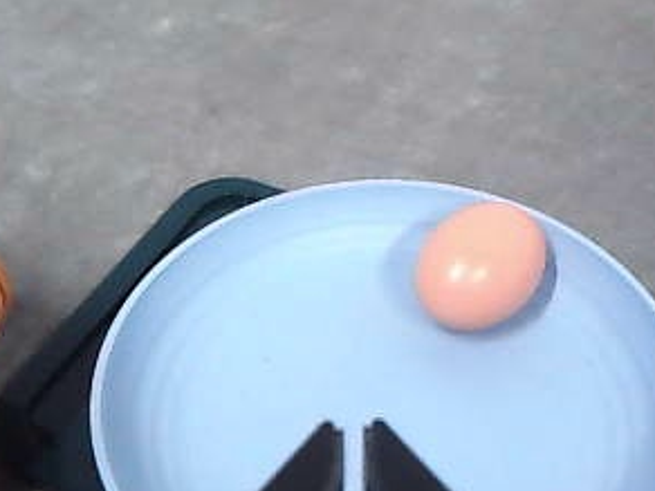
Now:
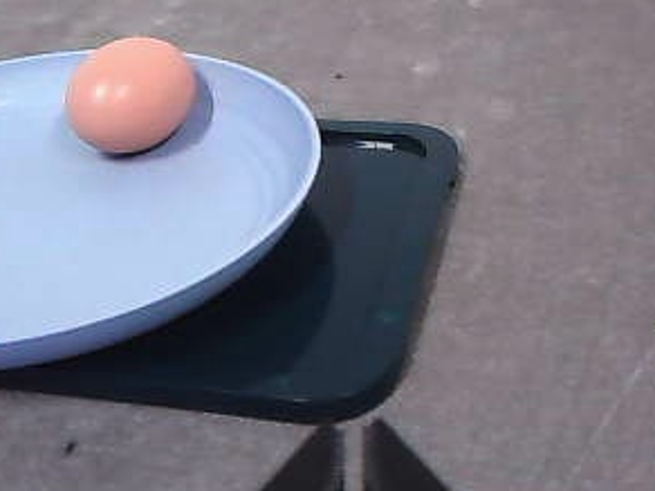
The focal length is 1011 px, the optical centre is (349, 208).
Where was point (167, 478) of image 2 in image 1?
out of view
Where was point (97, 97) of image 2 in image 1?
[453, 277]
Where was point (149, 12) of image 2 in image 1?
[461, 85]
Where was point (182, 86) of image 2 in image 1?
[535, 265]
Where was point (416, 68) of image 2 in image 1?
out of view
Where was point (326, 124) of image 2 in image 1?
out of view
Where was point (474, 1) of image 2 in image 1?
out of view
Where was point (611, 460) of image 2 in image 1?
out of view
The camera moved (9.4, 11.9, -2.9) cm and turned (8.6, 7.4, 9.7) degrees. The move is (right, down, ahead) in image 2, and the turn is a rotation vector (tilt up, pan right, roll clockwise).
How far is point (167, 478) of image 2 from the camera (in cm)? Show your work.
In image 1: out of view, so can't triangulate
Depth ≈ 27.7 cm
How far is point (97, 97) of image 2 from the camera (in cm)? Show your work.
In image 1: (453, 277)
Lens distortion: small
Corrected for the turn = (453, 277) rotated by (-8.6, -7.4, -9.7) degrees = (347, 423)
Disparity in y = 423 - 97 = 326 px
Pixels from centre = 423 - 208 = 215 px
Depth = (focal length * move down - pixels from centre * move ahead) / disparity = (1011 * 11.9 - 215 * (-2.9)) / 326 = (12030.9 - (-623.5)) / 326 = 12654.4 / 326 = 38.8 cm
